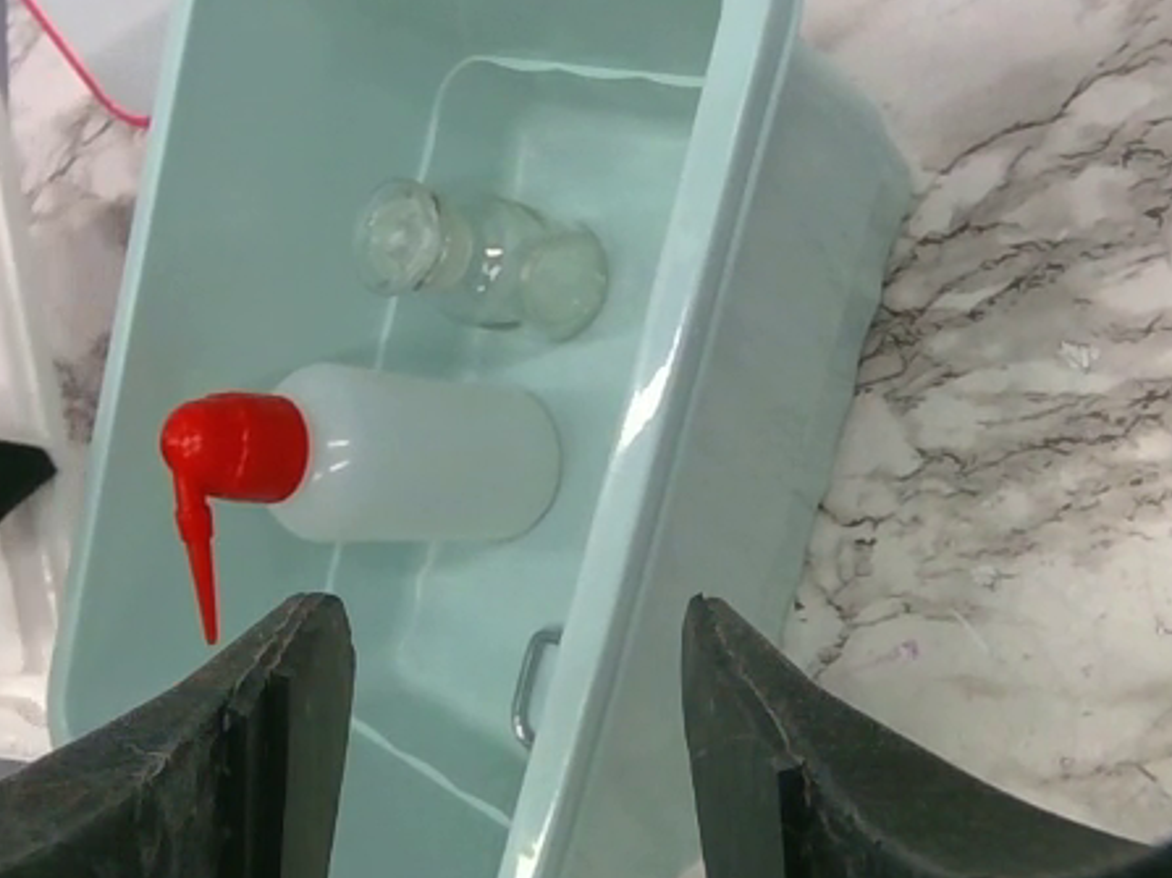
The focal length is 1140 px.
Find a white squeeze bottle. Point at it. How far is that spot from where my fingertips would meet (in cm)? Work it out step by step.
Where the fingertips would meet: at (512, 623), depth ≈ 14.9 cm
White squeeze bottle: at (407, 454), depth ≈ 37.2 cm
Ahead = object depth - fingertip depth = 37.2 - 14.9 = 22.3 cm
Right of the fingertips ≈ -4.2 cm
Down from the fingertips ≈ -2.7 cm
Distance = √(ahead² + right² + down²) = √(22.3² + (-4.2)² + (-2.7)²) = 22.9 cm
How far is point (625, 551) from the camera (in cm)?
24.1
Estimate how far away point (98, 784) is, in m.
0.085
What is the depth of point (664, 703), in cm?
30.1
